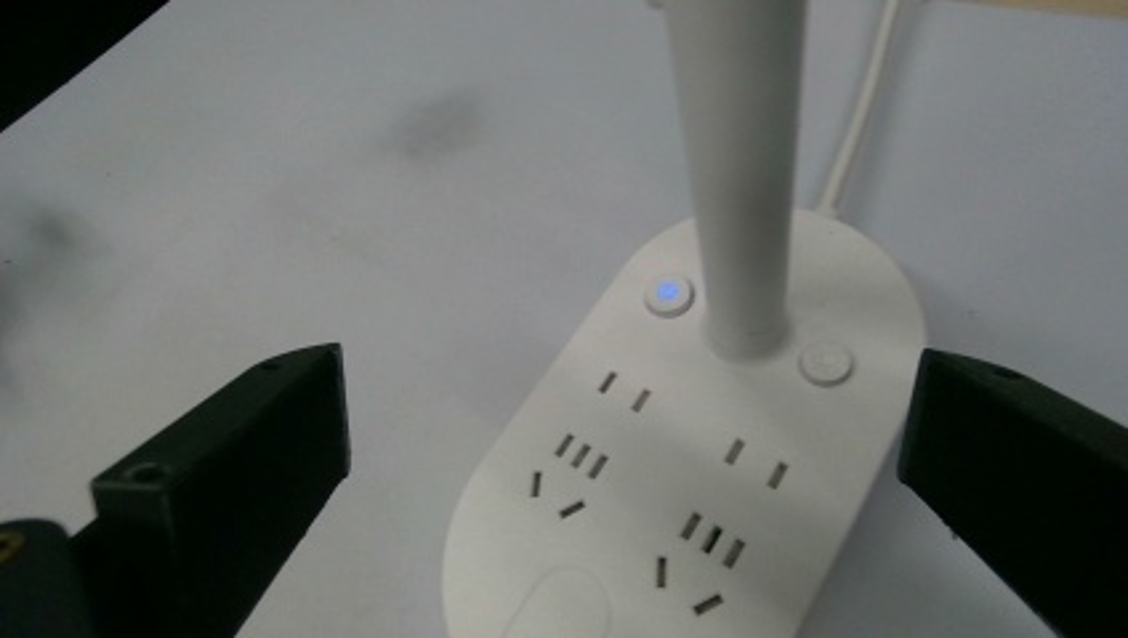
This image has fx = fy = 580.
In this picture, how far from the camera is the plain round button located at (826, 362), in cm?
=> Approximately 16.3 centimetres.
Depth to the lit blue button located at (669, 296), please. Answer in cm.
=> 18.8 centimetres.
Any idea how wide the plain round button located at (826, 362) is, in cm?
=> Somewhere near 1.4 centimetres.
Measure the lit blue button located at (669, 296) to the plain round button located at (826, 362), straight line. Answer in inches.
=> Approximately 2.0 inches.
